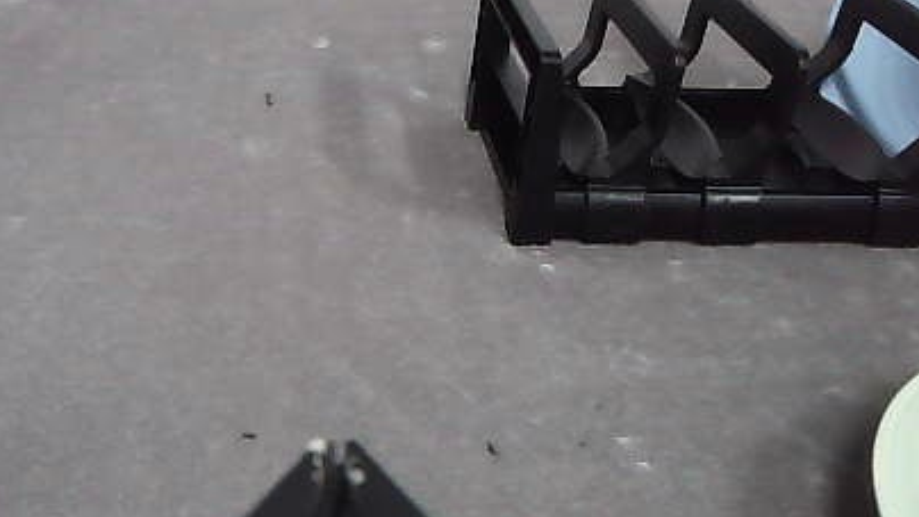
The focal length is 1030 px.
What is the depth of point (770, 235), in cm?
41.4
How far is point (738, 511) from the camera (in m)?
0.290
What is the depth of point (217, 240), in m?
0.395
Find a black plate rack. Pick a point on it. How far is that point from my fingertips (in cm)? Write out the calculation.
Where the fingertips would meet: pixel (335, 476), depth ≈ 13.3 cm
Black plate rack: pixel (644, 158), depth ≈ 40.4 cm
Forward = object depth - fingertip depth = 40.4 - 13.3 = 27.1 cm
Right of the fingertips ≈ 12.1 cm
Down from the fingertips ≈ -7.0 cm
Total distance = √(forward² + right² + down²) = √(27.1² + 12.1² + (-7.0)²) = 30.5 cm
